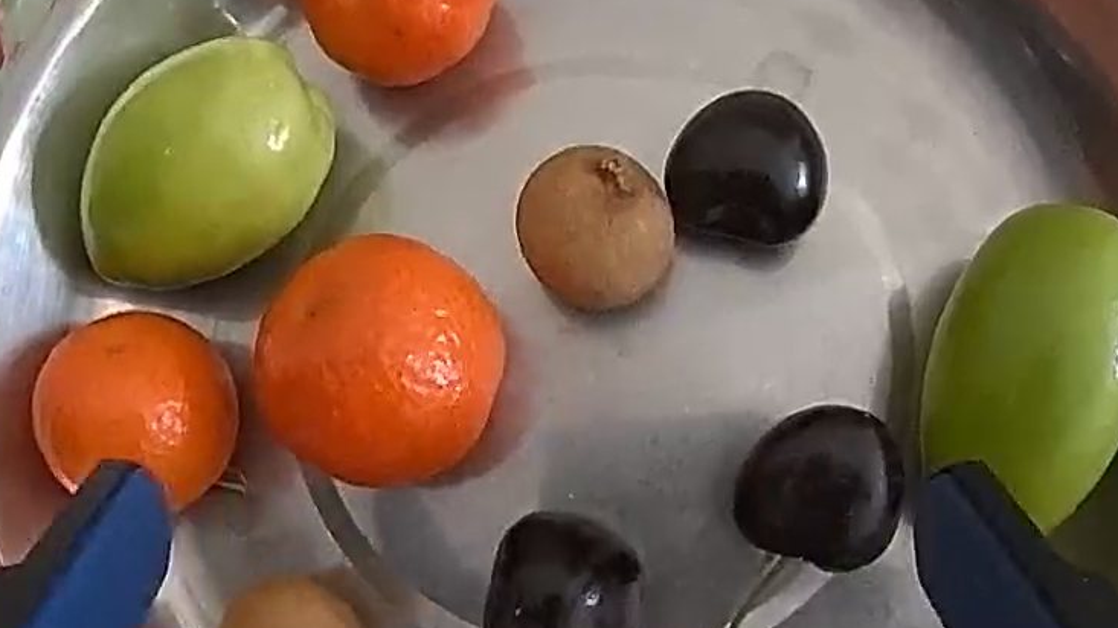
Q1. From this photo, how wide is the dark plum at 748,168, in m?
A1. 0.027 metres

